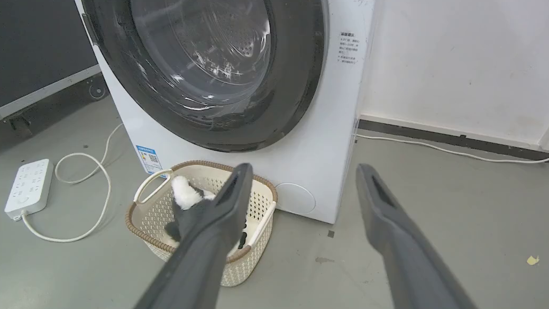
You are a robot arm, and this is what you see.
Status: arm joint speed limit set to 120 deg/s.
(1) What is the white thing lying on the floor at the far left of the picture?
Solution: It's a white power strip with a cord attached.
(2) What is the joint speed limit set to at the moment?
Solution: 120 deg/s.
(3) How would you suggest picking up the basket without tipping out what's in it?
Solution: Grip it by its handles and lift it slowly, keeping it level.
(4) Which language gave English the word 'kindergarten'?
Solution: German.
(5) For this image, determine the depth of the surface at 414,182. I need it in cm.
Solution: 82.2 centimeters
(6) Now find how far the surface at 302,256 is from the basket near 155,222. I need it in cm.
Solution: 37.0 centimeters
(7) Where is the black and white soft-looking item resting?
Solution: Inside the woven-look basket.
